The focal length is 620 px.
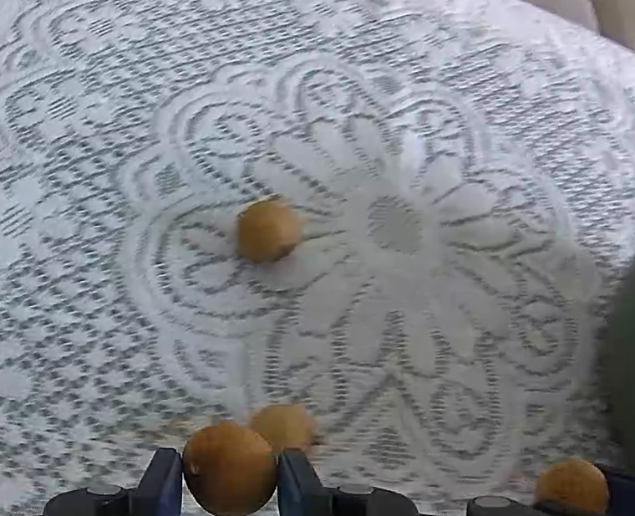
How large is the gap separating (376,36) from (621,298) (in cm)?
23.0

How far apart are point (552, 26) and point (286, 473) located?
0.49 meters

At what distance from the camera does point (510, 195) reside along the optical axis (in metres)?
0.35

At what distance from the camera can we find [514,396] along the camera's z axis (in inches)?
11.08

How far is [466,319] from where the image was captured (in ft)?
0.97

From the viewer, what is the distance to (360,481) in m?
0.24

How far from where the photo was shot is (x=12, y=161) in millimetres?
267

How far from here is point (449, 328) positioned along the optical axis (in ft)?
0.95

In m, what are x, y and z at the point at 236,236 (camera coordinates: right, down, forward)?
(-0.035, -0.009, 0.268)

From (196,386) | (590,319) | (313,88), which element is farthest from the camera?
(313,88)

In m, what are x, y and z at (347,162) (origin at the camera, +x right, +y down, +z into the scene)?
(0.016, -0.050, 0.325)

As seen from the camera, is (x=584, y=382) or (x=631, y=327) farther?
(x=584, y=382)

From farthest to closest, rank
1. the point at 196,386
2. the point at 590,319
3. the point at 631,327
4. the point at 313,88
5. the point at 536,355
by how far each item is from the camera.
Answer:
the point at 313,88 → the point at 590,319 → the point at 536,355 → the point at 631,327 → the point at 196,386

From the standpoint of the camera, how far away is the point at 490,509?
3.82 inches

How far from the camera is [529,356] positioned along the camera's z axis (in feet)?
0.97

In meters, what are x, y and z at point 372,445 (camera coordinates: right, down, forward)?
(0.024, 0.076, 0.248)

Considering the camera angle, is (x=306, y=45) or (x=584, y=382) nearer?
(x=584, y=382)

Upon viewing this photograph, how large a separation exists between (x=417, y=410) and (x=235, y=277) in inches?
3.86

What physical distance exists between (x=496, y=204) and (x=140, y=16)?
23.6cm

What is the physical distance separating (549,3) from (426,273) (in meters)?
0.41

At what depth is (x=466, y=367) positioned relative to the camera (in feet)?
0.92

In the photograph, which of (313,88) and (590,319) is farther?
(313,88)

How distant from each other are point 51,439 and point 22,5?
267mm
